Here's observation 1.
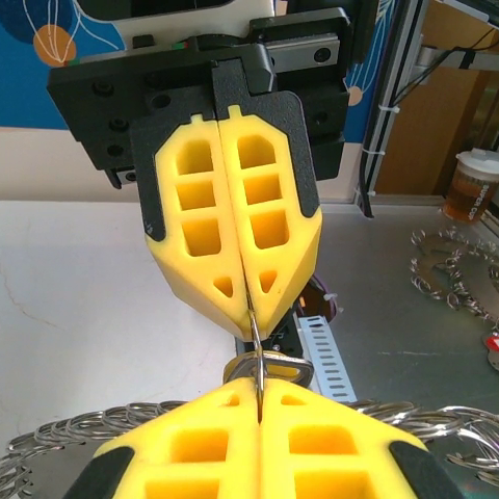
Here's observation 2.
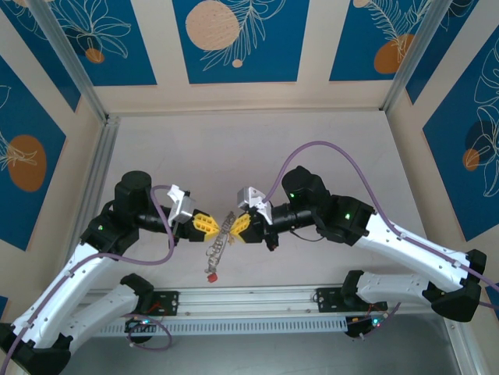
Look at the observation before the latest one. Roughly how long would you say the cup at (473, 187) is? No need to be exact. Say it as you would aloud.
Fourteen centimetres.

